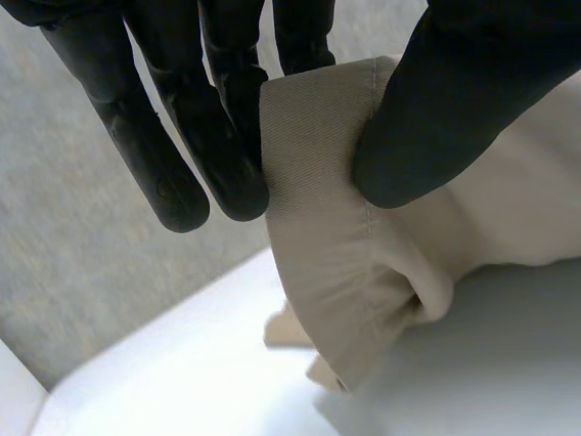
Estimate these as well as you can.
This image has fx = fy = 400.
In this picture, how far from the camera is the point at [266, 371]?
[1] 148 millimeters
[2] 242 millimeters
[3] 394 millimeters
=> [3] 394 millimeters
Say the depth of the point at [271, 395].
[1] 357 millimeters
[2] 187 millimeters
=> [1] 357 millimeters
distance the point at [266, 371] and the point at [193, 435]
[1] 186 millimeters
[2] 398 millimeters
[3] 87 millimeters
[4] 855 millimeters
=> [3] 87 millimeters
